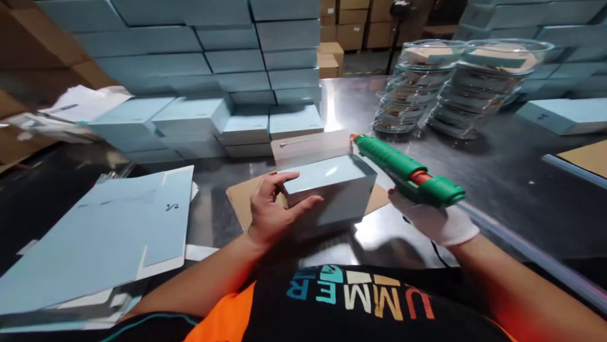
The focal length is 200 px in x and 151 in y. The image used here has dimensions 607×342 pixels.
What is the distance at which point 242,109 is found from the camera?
1.946 feet

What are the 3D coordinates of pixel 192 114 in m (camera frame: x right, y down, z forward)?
(-0.261, -0.175, 0.459)

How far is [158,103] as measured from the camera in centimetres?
53.2

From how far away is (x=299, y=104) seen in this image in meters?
0.586

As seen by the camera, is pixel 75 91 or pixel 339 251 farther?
pixel 75 91

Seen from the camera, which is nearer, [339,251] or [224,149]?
[339,251]

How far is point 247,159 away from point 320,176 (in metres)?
0.449

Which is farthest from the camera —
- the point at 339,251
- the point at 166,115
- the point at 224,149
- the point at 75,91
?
the point at 75,91

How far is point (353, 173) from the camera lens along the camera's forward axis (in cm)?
29.3

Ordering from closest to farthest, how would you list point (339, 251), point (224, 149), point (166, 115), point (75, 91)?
point (339, 251) < point (166, 115) < point (224, 149) < point (75, 91)

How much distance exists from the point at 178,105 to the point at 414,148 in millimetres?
704

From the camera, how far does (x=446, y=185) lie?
0.199m

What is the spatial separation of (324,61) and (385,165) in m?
1.909

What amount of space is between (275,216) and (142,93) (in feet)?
2.195

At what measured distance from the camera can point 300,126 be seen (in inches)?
19.52

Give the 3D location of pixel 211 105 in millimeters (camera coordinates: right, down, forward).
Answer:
(-233, -221, 491)

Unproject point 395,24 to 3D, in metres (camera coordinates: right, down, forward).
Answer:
(0.875, -1.834, 1.655)

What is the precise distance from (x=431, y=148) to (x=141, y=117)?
80.2 centimetres

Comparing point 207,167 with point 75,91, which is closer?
point 207,167

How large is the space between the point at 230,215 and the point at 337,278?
0.356 metres

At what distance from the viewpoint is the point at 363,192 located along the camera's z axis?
0.314 metres

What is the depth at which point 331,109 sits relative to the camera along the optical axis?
384.7 cm

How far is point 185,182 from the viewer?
1.629 ft
